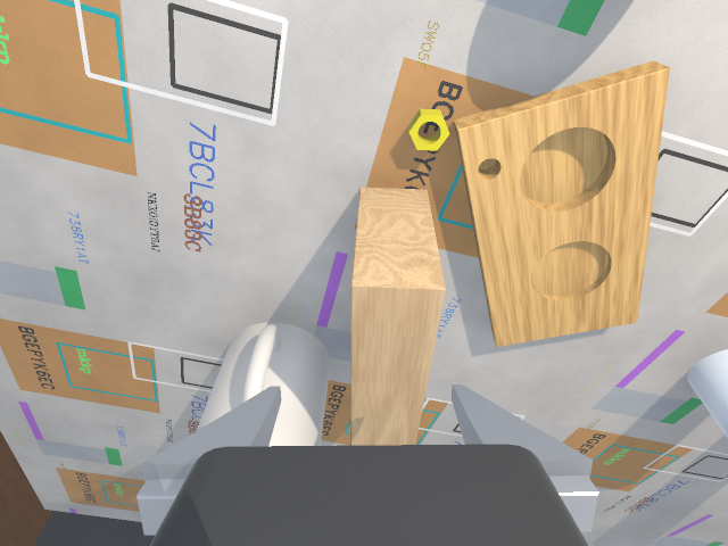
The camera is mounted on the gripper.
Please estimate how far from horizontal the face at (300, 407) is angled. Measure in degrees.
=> 90 degrees
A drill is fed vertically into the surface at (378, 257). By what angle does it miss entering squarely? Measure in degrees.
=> 90 degrees
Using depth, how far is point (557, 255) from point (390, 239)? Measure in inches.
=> 4.2 in
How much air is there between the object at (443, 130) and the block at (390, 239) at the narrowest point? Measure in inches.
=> 1.0 in
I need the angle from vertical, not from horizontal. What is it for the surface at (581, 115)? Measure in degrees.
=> 90 degrees
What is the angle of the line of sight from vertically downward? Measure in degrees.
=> 39 degrees
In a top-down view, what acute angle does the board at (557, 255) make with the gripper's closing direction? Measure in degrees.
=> 73 degrees
